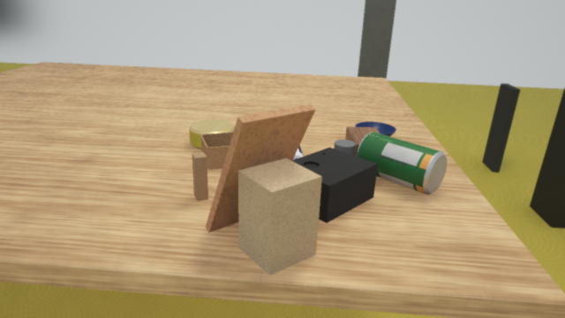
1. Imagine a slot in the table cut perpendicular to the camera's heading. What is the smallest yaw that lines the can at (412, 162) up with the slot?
approximately 45 deg
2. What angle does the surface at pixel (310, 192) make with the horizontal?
approximately 90 deg
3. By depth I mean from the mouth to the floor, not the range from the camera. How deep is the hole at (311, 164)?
approximately 4 millimetres
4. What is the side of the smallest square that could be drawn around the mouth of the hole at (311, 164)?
approximately 22 millimetres
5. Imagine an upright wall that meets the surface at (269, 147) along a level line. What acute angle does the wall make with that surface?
approximately 26 deg
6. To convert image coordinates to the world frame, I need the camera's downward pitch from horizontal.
approximately 22 deg
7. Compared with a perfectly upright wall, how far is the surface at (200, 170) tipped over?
approximately 0 deg
